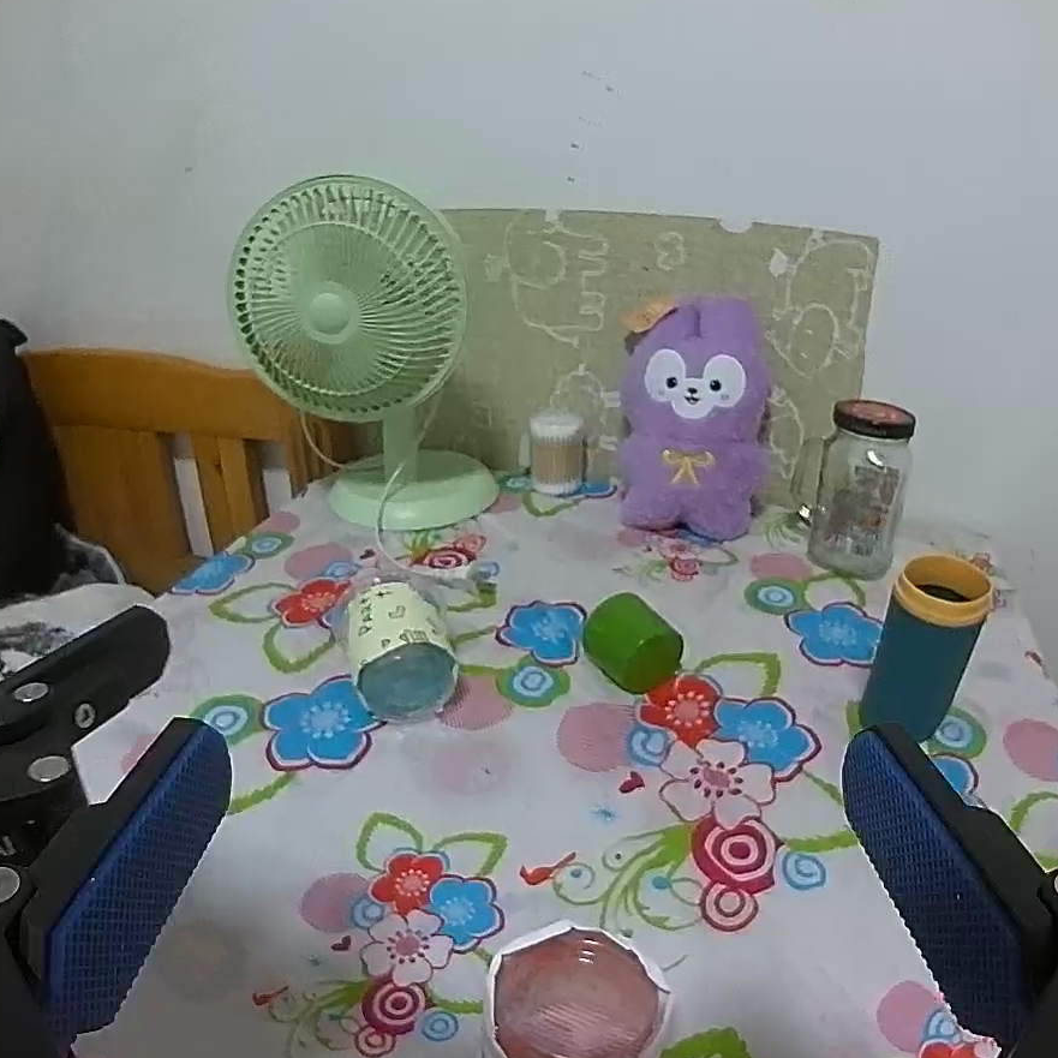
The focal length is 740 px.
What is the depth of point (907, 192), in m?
0.577
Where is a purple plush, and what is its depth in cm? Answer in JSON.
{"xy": [692, 417], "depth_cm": 63.2}
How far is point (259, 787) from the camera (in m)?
0.376
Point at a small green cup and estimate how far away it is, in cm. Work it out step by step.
Position in the image: (634, 639)
Edge pixels: (594, 607), (668, 681)
Size in the image = √((668 - 594)² + (681 - 607)²) = 105 px
Real size ≈ 6.8 cm
Depth = focal length × real size / size in the image = 740 × 6.8 / 105 = 47.9 cm
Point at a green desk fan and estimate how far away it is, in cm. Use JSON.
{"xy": [362, 345], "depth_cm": 57.1}
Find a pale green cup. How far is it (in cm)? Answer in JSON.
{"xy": [400, 651], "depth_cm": 40.6}
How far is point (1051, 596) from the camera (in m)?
0.673
